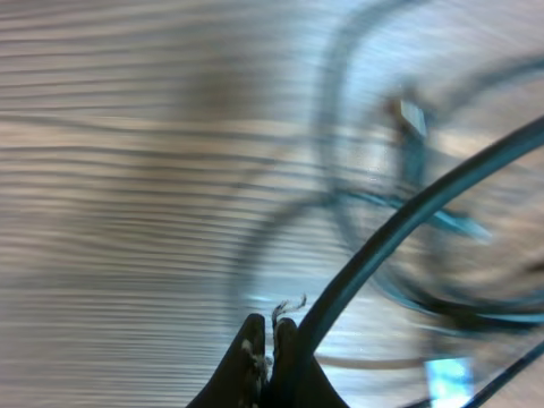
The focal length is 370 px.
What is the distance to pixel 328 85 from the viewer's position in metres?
0.157

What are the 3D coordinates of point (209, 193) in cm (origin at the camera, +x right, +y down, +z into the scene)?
(-2.9, -0.5, 16.9)

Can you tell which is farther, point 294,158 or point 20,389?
point 20,389

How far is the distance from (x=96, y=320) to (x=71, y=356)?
26 mm

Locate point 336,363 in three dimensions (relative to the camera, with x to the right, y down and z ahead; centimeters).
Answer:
(3.4, 8.4, 19.4)

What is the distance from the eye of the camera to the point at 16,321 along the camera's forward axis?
18.4 cm

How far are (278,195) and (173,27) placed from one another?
8.3 cm

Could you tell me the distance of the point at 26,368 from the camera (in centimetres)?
19.1

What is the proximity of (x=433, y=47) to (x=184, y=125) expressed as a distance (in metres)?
0.111

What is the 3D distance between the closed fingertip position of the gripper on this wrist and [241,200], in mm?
84

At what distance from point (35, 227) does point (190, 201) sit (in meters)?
0.074

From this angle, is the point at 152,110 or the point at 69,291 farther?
the point at 69,291

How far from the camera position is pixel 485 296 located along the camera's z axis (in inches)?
7.30

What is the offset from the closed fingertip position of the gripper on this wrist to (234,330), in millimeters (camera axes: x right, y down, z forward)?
(-19, 30, 92)

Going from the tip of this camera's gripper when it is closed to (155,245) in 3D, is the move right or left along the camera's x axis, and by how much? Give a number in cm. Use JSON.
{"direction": "left", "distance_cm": 5.5}

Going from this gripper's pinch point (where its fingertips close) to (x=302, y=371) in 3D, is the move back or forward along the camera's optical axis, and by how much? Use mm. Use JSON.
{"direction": "back", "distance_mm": 30}

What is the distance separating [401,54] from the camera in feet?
0.508

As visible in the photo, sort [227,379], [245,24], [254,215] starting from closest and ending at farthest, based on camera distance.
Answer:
[227,379] < [245,24] < [254,215]

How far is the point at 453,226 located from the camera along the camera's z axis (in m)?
0.175

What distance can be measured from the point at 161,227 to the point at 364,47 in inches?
4.73

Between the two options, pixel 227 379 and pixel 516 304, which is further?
pixel 516 304

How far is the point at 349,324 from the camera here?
7.41 inches

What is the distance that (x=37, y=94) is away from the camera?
15.6 centimetres

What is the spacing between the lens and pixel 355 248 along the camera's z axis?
0.177m

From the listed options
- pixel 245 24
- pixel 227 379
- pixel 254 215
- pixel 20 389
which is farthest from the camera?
pixel 20 389

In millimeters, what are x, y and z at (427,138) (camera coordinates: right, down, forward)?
(70, -29, 164)

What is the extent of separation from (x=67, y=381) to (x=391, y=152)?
0.663 feet
